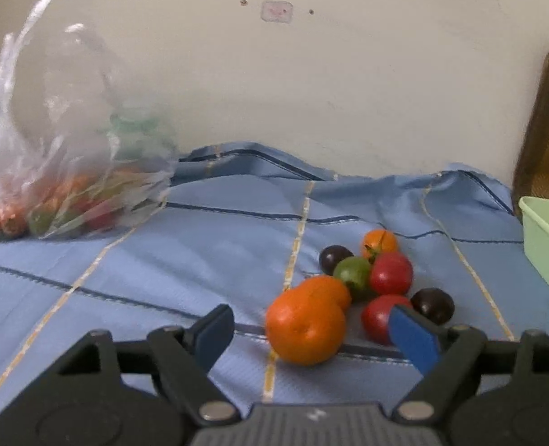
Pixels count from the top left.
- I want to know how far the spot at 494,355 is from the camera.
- 0.075 meters.
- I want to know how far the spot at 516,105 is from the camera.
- 0.338 meters.
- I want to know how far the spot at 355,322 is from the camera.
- 0.193 meters.
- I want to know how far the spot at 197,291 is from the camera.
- 0.216 meters.
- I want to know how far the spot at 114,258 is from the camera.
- 0.246 meters.
